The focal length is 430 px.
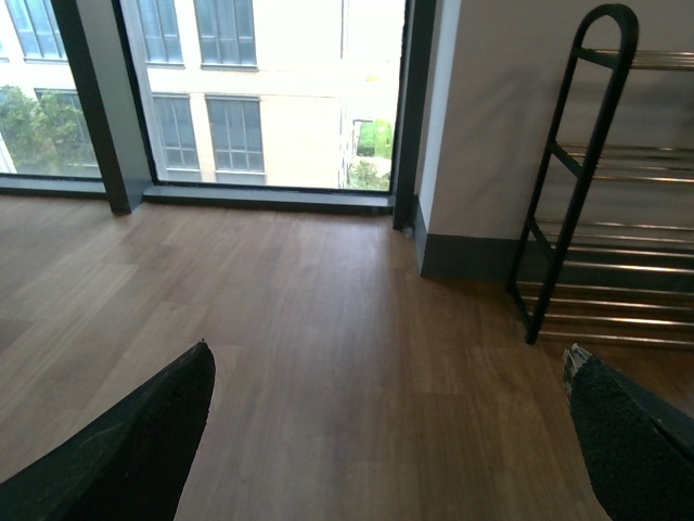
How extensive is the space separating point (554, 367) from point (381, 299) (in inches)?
14.45

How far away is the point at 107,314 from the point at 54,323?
0.100 metres

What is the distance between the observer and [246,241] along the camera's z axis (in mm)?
1185

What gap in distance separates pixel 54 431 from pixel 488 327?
786 mm

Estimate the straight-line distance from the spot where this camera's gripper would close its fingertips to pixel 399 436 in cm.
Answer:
62.0

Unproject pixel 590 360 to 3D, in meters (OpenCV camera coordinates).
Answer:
(0.051, 0.020, 0.091)

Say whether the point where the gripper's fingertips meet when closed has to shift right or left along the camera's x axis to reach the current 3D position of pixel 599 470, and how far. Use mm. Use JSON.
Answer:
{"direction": "right", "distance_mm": 42}

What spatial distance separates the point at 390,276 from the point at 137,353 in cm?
56.9

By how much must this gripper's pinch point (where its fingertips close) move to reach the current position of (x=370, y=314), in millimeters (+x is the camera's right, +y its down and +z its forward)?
(40, 80, 810)

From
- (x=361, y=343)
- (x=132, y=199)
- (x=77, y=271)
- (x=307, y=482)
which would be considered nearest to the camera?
(x=307, y=482)

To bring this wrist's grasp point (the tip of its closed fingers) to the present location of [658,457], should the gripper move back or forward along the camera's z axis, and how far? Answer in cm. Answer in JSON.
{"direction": "back", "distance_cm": 3.0}

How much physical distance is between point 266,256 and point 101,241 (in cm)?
46.4

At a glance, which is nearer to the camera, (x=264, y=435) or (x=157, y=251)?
(x=264, y=435)

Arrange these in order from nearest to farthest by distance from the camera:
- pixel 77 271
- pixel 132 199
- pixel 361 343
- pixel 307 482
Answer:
pixel 307 482
pixel 361 343
pixel 77 271
pixel 132 199

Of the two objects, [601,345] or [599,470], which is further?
[601,345]

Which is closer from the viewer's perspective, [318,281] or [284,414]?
[284,414]

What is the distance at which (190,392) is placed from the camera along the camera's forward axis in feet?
0.283

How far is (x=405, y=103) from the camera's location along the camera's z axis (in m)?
1.069

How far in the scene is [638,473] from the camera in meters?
0.076

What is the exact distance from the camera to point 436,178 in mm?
890

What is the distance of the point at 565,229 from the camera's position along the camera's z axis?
66.3 centimetres

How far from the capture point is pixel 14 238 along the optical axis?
1.173 metres

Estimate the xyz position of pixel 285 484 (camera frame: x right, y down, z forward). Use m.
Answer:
(-0.086, 0.305, 0.600)

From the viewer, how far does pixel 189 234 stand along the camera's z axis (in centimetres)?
121.1

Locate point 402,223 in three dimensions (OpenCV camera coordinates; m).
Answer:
(0.160, -0.123, 1.245)

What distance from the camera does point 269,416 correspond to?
69.4 centimetres

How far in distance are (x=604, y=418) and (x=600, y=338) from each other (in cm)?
90.1
